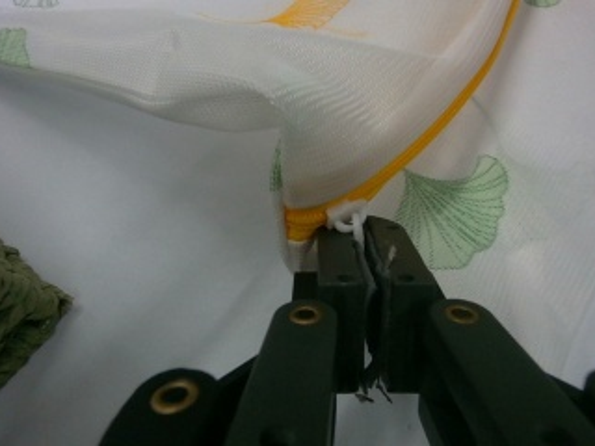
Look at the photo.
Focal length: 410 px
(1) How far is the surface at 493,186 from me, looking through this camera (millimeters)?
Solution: 123 mm
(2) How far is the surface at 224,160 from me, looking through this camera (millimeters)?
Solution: 137 mm
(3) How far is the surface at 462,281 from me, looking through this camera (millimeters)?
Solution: 111 mm
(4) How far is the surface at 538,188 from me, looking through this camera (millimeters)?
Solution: 121 mm
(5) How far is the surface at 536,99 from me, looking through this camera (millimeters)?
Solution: 136 mm
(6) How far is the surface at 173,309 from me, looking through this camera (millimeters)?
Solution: 116 mm
